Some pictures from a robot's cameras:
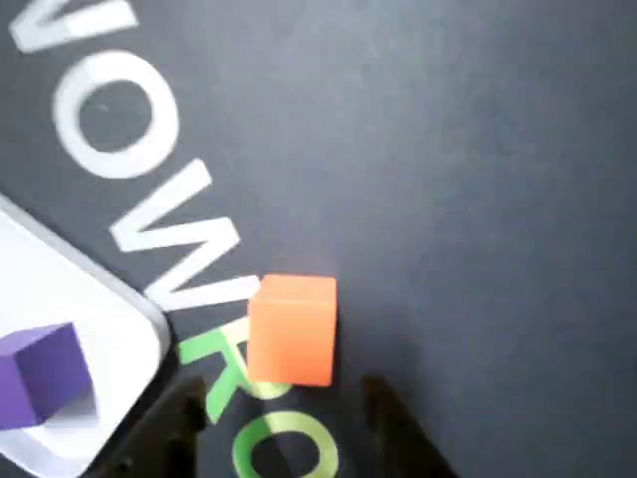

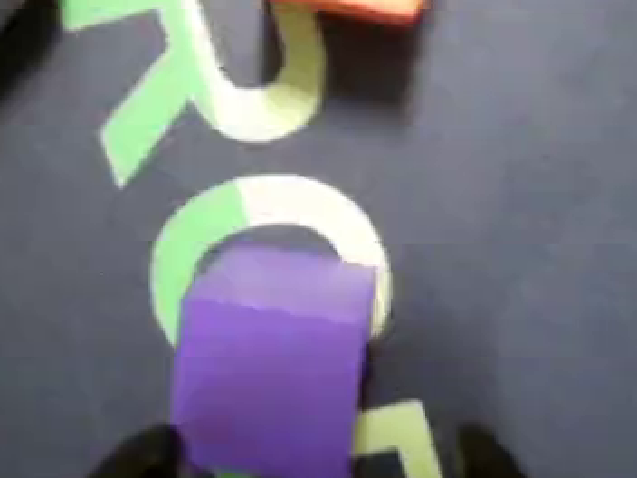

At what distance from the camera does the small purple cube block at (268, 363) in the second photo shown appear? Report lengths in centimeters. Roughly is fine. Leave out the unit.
9
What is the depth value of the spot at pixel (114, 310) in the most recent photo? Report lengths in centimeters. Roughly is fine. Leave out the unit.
12
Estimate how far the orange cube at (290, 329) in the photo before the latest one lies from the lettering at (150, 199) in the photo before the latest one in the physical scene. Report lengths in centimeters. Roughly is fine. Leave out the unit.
6
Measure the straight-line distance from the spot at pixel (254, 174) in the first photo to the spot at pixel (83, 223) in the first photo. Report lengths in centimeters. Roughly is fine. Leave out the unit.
6
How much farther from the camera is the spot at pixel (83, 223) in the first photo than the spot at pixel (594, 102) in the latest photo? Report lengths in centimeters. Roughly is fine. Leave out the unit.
2
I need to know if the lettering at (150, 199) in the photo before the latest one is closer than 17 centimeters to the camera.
Yes
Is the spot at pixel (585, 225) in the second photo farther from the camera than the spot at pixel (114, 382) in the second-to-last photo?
No
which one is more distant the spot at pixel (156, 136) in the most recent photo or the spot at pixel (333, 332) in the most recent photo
spot at pixel (156, 136) in the most recent photo
